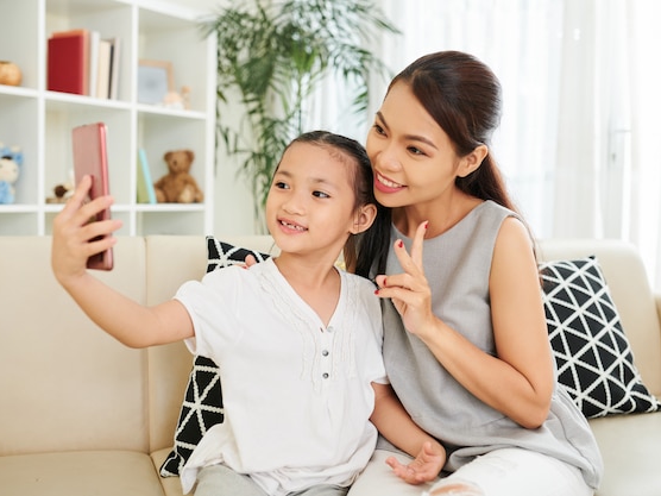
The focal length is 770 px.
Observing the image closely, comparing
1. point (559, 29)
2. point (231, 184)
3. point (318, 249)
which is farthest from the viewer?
point (231, 184)

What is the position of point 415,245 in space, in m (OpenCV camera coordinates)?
(0.14, 0.00, 1.26)

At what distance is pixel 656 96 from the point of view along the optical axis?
2.66m

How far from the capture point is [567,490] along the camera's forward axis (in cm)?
128

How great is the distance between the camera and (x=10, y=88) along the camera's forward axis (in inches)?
111

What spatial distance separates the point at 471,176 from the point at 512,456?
539mm

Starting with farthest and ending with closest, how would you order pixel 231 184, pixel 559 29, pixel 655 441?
pixel 231 184 → pixel 559 29 → pixel 655 441

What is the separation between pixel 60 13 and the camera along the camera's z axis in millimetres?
3341

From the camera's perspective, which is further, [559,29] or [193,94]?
[193,94]

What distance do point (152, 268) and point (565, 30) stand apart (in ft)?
6.36

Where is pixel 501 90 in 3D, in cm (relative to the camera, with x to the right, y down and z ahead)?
(31, -29, 140)

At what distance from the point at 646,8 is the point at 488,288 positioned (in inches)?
69.3

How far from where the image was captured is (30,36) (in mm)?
2893

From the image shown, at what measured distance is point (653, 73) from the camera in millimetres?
2668

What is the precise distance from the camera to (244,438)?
128cm

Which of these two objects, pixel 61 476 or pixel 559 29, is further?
pixel 559 29

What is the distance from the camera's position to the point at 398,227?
1.56m

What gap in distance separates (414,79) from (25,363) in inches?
38.3

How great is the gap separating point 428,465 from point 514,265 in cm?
38

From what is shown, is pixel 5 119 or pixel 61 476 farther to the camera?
pixel 5 119

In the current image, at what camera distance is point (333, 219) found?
1351 millimetres

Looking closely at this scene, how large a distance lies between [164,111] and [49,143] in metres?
0.53

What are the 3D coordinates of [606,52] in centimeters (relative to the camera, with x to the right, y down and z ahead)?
(101, -71, 279)
